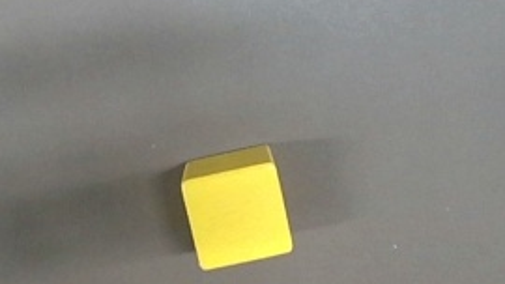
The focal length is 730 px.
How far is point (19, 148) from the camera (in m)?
0.426
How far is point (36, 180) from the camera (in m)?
0.427
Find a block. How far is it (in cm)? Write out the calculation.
Position in the image: (238, 206)
Edge pixels: (188, 219), (283, 198)
Size in the image = sqrt((283 - 188)^2 + (219 - 198)^2) = 97 px
Physical size ≈ 5.1 cm
Distance = focal length * physical size / size in the image = 730 * 5.1 / 97 = 38.4 cm
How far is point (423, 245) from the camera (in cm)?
42.7
